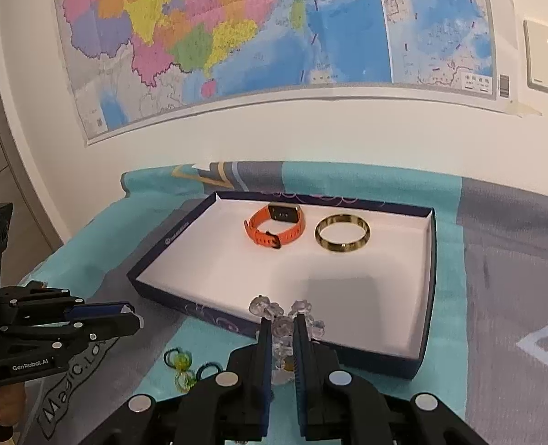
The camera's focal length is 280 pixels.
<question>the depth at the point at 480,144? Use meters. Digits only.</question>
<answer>0.272</answer>
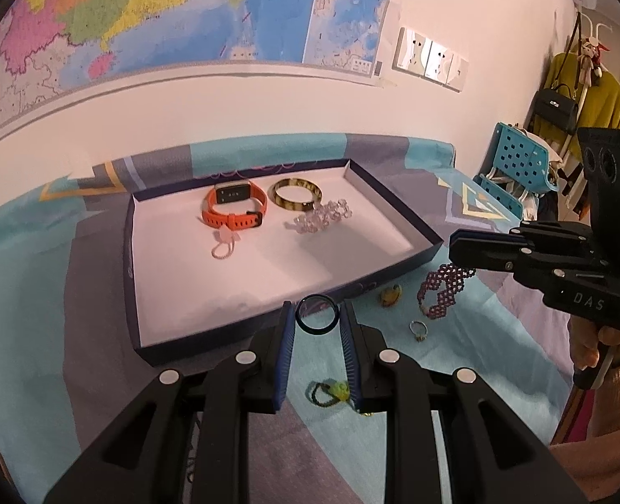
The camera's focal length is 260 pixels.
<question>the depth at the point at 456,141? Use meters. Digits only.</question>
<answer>0.586</answer>
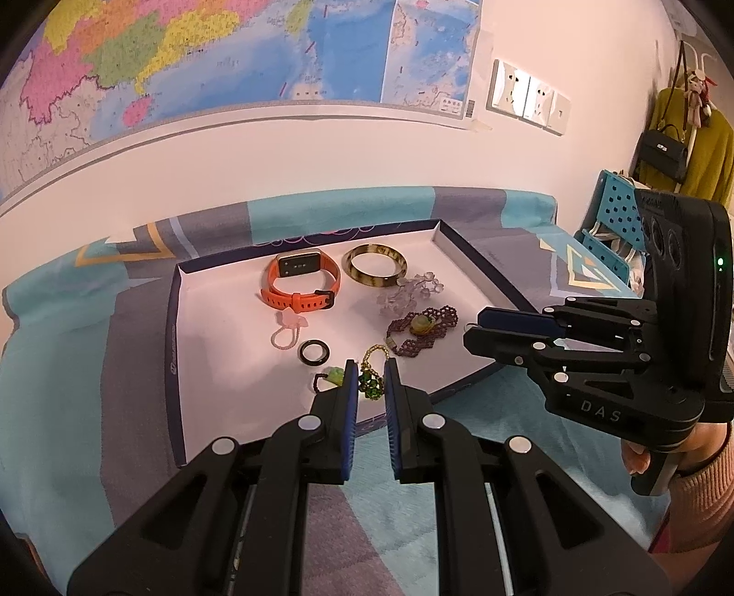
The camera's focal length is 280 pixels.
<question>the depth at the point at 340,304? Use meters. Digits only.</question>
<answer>0.247</answer>
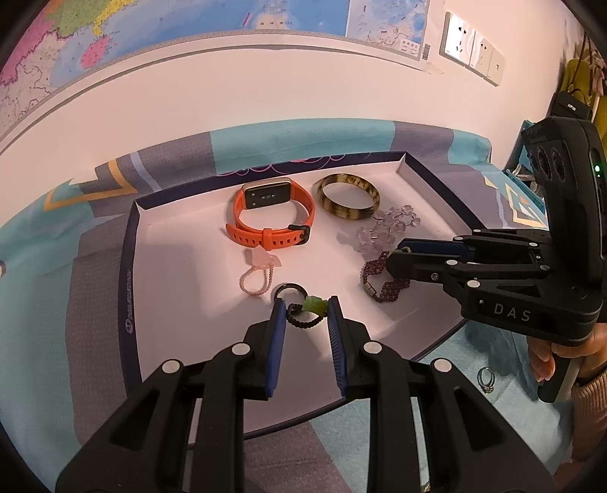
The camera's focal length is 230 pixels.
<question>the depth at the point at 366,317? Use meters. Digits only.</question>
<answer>0.147</answer>
